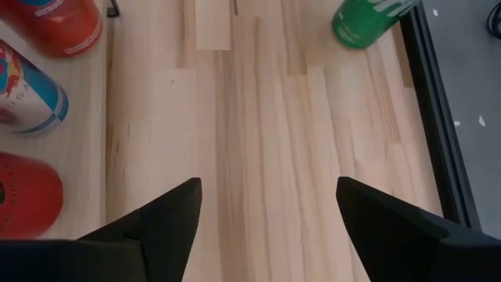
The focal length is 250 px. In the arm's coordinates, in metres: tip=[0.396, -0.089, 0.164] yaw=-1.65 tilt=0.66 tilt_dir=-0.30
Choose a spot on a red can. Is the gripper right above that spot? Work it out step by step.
Red can: pixel (59, 23)
Going straight down, the gripper lands at: (231, 203)
Offset right in the image ~ -0.144 m
Offset up in the image ~ 0.125 m
Image right, in the arm's axes = (cos(yaw), sin(yaw)) = (cos(-1.65), sin(-1.65)) = (-0.079, -0.997)
Image up, in the arm's axes = (-sin(yaw), cos(yaw)) = (0.997, -0.079)
Move = offset right * image right + offset up * image up = -0.144 * (-0.079, -0.997) + 0.125 * (0.997, -0.079) = (0.136, 0.134) m
Target = tip + move = (0.396, -0.089) + (0.136, 0.134) = (0.532, 0.045) m
Distance to move = sqrt(0.136**2 + 0.134**2) = 0.191 m
Lined up (within 0.02 m)? 0.191 >= 0.02, so no
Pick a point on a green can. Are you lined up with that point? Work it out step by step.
Green can: pixel (365, 18)
Going straight down, the gripper lands at: (231, 203)
Offset right in the image ~ 0.144 m
Offset up in the image ~ 0.209 m
Image right, in the arm's axes = (cos(yaw), sin(yaw)) = (cos(-1.65), sin(-1.65)) = (-0.079, -0.997)
Image up, in the arm's axes = (-sin(yaw), cos(yaw)) = (0.997, -0.079)
Move = offset right * image right + offset up * image up = 0.144 * (-0.079, -0.997) + 0.209 * (0.997, -0.079) = (0.197, -0.160) m
Target = tip + move = (0.396, -0.089) + (0.197, -0.160) = (0.593, -0.249) m
Distance to move = sqrt(0.197**2 + (-0.160)**2) = 0.254 m
Lined up (within 0.02 m)? 0.254 >= 0.02, so no
